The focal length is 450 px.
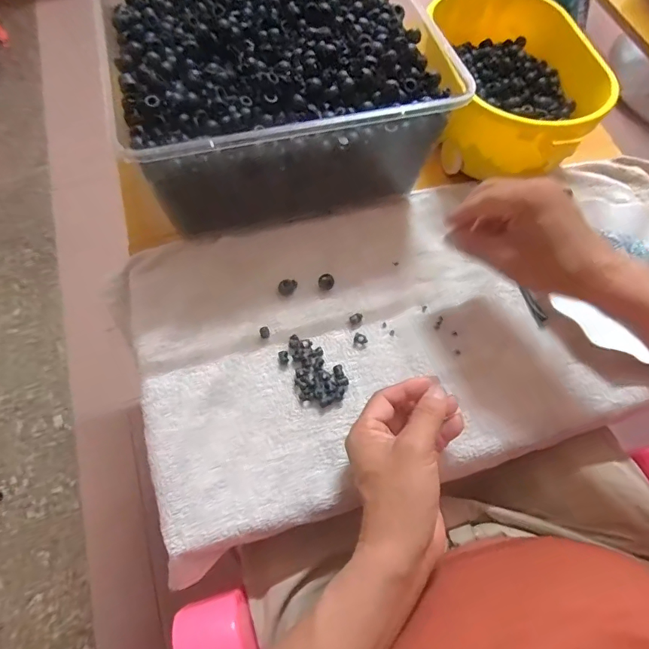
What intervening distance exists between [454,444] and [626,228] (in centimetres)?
30.6

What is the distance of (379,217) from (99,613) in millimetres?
764

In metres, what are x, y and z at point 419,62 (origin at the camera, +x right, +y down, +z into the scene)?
(0.089, -0.245, 0.424)

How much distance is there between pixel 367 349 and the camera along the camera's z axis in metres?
0.427

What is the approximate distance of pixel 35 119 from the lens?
1262 mm

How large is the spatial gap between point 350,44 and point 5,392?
2.956 ft

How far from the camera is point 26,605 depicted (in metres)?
0.748

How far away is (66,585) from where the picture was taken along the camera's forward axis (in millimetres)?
738

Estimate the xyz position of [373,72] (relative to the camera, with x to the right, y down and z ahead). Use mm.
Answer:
(44, -226, 407)

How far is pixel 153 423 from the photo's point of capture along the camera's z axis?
0.390 meters

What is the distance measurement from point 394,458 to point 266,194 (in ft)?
0.980

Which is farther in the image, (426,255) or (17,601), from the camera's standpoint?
(17,601)

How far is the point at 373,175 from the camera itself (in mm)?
485

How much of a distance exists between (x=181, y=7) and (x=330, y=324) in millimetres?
353

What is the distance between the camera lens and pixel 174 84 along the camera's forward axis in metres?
0.414

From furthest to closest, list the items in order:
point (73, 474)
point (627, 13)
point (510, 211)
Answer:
point (73, 474) > point (627, 13) > point (510, 211)

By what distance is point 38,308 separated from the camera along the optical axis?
38.65 inches

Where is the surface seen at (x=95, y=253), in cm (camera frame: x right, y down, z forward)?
(-51.2, -15.9, 101.7)

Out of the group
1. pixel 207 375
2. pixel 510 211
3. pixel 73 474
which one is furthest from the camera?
pixel 73 474

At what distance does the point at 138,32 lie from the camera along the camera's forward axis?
1.462ft

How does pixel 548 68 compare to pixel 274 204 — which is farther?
pixel 548 68

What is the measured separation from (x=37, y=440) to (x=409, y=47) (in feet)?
2.985

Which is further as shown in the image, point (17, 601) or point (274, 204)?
point (17, 601)
